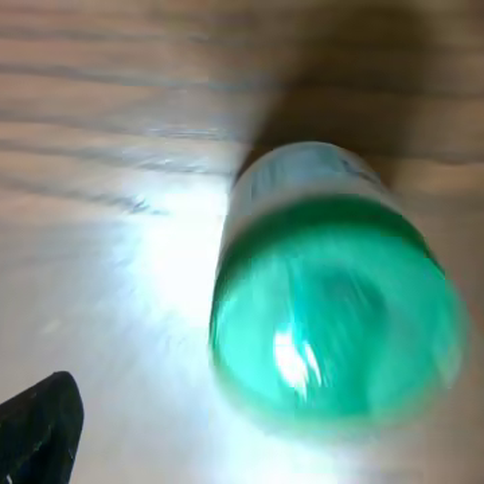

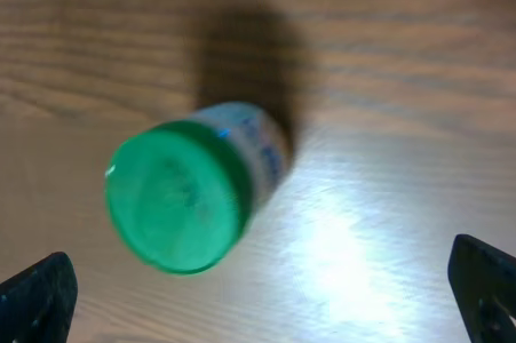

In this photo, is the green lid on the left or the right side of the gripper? left
